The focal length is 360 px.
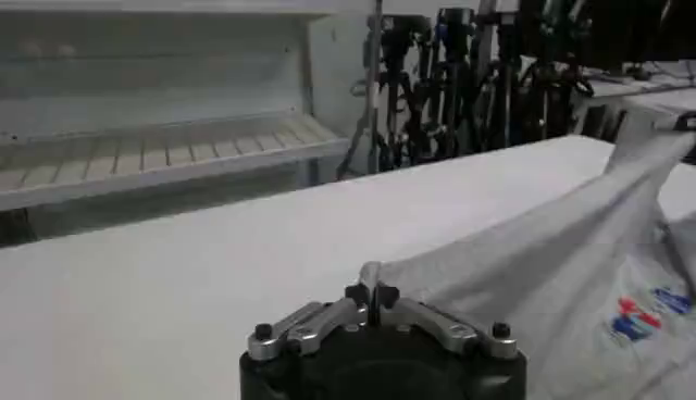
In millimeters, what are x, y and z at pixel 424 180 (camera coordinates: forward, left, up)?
(629, -137, 35)

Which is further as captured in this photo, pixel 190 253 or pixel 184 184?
pixel 184 184

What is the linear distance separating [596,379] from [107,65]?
1223mm

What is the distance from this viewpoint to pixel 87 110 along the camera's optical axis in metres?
1.008

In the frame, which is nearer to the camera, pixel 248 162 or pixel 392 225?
pixel 392 225

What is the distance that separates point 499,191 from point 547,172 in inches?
5.83

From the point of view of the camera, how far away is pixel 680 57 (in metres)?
1.869

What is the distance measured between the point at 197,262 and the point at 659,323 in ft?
1.594

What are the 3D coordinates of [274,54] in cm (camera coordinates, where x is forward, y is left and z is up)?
(115.9, 23.4, 47.5)

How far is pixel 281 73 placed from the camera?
3.917ft

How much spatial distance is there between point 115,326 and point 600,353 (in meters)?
0.446

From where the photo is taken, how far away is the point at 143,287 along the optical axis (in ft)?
1.284

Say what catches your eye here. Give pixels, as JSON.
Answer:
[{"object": "cloth", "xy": [543, 261]}]

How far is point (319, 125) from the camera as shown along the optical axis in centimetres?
112.9

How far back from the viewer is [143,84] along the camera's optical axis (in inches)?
40.87

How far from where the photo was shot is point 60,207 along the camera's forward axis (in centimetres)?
106.1

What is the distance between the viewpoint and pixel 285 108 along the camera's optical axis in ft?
4.098
